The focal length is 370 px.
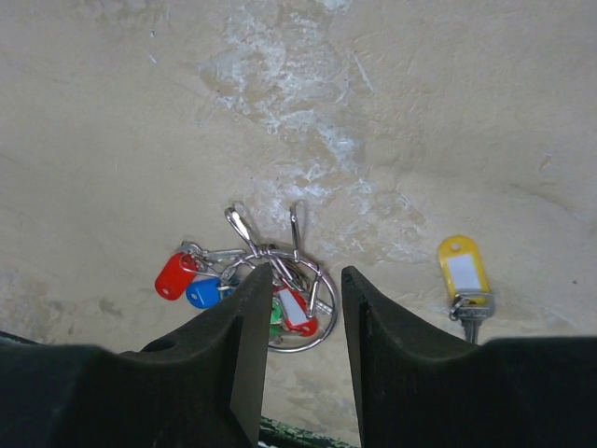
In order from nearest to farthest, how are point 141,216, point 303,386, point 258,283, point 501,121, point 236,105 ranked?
1. point 258,283
2. point 501,121
3. point 236,105
4. point 141,216
5. point 303,386

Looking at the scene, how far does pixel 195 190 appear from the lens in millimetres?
241

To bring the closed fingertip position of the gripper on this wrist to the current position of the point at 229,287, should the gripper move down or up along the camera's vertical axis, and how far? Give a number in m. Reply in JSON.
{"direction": "down", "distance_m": 0.026}

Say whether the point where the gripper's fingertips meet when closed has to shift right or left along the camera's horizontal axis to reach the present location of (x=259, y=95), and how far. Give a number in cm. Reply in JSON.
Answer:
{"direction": "left", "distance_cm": 2.4}

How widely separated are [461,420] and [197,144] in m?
0.220

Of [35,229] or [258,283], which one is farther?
[35,229]

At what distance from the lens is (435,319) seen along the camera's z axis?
236mm

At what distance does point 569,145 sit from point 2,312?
467 mm

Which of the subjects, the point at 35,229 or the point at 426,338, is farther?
the point at 35,229

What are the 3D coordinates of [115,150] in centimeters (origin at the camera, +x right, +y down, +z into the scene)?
(-12.7, -5.2, 24.3)

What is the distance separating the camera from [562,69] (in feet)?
0.549

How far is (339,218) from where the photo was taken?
8.83 inches

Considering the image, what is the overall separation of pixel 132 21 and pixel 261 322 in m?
0.196

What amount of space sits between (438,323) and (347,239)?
0.268 feet

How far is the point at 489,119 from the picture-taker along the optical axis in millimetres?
183

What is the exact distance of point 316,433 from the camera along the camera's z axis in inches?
12.12

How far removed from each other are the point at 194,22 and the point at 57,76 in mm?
104

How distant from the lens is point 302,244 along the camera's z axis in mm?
237

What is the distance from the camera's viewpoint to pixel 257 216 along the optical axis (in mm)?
237

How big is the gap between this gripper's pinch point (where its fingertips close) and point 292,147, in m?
0.090

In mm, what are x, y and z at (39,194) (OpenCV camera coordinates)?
(-202, -26, 275)

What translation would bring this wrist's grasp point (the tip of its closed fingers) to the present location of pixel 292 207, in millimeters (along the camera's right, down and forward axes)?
(-7, -29, 78)

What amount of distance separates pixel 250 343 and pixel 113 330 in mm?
282

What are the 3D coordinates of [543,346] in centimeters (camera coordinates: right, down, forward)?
(2.2, 1.1, 3.4)

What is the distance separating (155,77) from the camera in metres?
0.216

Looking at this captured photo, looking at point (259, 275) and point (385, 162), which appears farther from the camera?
point (385, 162)

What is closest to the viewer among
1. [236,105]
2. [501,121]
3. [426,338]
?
[426,338]
